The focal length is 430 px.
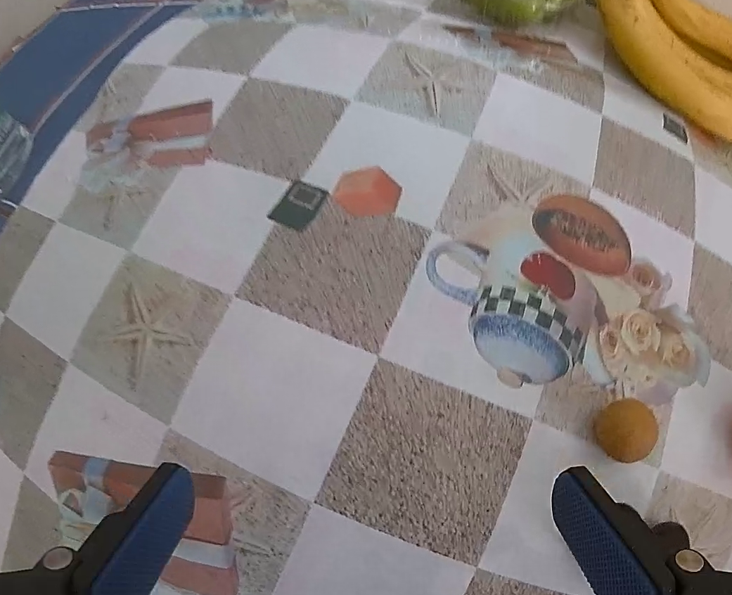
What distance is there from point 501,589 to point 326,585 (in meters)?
0.067

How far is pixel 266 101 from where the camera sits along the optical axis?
0.725 ft

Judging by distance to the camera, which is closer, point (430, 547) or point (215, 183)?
point (430, 547)

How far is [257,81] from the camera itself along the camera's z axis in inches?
8.95

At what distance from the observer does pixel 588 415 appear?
0.155 m

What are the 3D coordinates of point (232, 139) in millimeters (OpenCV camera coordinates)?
(-71, -85, 213)

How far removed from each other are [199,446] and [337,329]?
73 mm

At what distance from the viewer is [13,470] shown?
14.8 cm

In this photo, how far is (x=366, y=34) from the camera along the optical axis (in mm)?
242

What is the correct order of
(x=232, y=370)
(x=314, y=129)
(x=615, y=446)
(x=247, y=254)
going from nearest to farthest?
(x=615, y=446) < (x=232, y=370) < (x=247, y=254) < (x=314, y=129)

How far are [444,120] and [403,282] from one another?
9.7cm

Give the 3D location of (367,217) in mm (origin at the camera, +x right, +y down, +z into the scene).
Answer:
(1, -36, 191)

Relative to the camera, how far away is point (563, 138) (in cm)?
20.8

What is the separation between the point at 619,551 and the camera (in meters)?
0.066

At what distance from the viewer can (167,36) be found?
0.252 metres

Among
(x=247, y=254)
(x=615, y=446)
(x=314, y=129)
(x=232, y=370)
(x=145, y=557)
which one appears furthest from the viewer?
(x=314, y=129)

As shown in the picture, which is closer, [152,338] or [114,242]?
[152,338]

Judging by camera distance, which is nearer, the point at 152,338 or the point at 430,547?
the point at 430,547

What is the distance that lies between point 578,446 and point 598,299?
0.066 meters

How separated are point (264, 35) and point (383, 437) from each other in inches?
10.08

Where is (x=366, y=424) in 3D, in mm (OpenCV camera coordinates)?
(0, 47, 157)

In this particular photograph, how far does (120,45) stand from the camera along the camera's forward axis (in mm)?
272
